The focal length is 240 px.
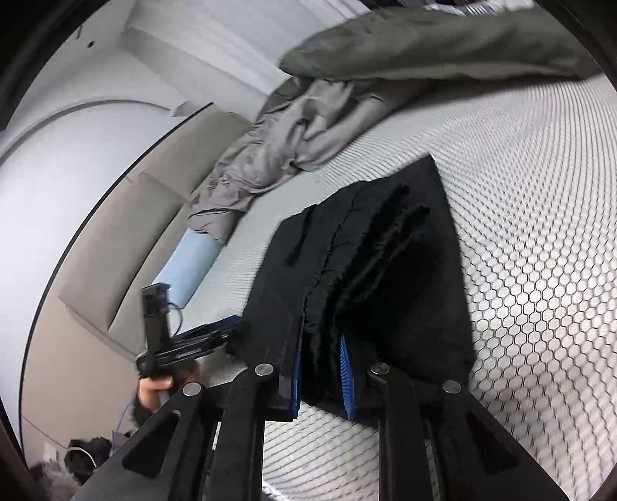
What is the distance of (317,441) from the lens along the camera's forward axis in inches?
6.72

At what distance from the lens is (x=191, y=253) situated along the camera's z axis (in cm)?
92.5

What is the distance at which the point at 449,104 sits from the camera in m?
0.369

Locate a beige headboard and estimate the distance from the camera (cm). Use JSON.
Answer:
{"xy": [127, 231], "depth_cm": 108.9}

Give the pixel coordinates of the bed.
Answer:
[540, 231]

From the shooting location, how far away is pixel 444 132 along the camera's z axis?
334mm

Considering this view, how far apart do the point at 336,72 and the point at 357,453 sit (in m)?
0.767

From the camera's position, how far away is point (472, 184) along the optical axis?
23.0cm

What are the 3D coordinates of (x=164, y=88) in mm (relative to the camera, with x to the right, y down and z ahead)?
(-1397, -1583, 1369)

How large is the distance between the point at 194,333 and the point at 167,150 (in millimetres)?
1643

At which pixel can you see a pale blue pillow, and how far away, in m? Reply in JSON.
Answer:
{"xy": [185, 266], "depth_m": 0.889}

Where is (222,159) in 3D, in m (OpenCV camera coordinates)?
(-0.493, -0.533, 1.085)

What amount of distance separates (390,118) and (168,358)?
0.727 m

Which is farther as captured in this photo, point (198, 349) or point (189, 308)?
point (189, 308)

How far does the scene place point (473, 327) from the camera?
0.487 feet

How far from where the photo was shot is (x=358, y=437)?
0.495ft

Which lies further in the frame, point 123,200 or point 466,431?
point 123,200

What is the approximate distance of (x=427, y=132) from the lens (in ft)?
1.228

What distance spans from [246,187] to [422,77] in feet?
2.679

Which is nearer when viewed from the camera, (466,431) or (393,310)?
(466,431)
